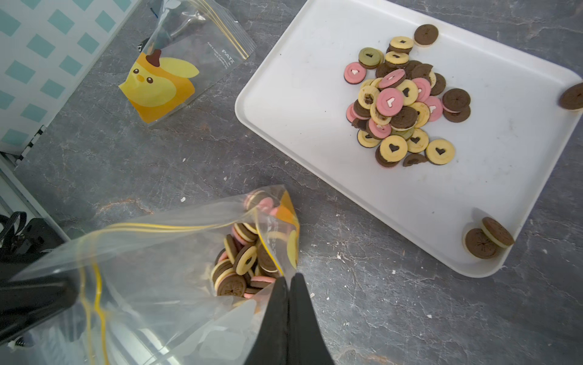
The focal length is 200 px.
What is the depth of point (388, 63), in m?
0.28
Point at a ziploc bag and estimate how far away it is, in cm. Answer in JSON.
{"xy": [189, 69], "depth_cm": 31.4}
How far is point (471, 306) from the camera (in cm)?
22.5
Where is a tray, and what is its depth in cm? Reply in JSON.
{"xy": [428, 199], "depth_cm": 25.4}
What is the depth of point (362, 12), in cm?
33.0
